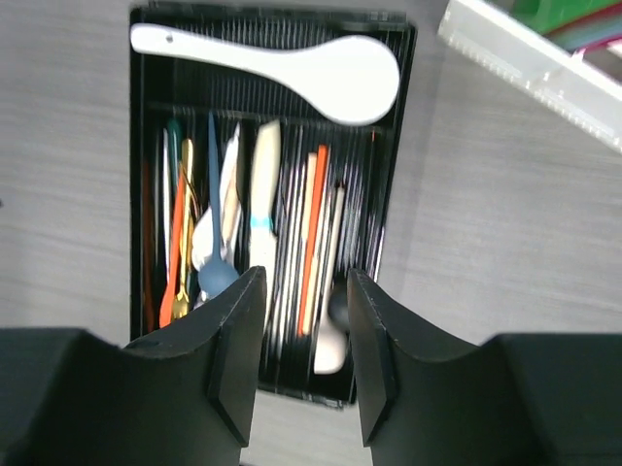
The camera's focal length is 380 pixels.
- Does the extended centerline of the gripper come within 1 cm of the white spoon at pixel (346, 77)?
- no
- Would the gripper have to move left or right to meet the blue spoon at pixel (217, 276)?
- Left, I think.
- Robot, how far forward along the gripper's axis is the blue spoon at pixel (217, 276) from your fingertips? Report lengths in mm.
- 110 mm from the fingertips.
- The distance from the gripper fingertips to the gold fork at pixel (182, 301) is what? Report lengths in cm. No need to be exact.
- My estimate: 27 cm.
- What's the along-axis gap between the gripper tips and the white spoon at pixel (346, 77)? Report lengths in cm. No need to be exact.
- Looks like 20 cm.
